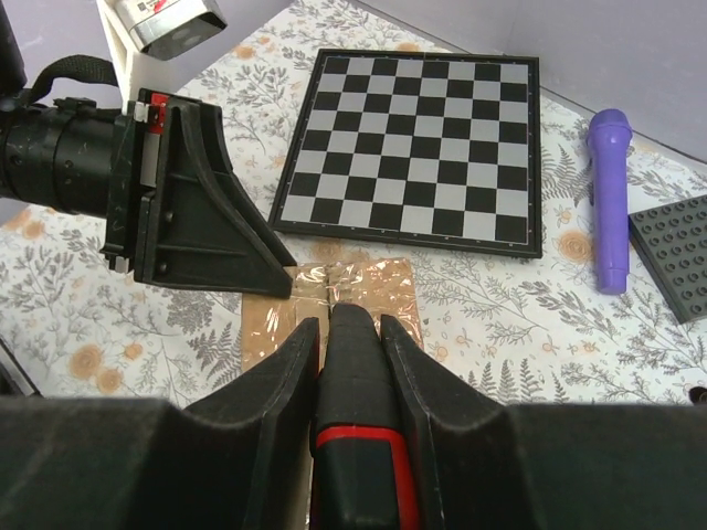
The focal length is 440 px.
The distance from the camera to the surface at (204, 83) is 67.1 cm.
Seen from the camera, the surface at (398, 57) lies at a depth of 62.3 cm.
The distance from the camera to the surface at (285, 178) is 54.8 cm.
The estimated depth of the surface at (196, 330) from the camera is 49.4 cm.
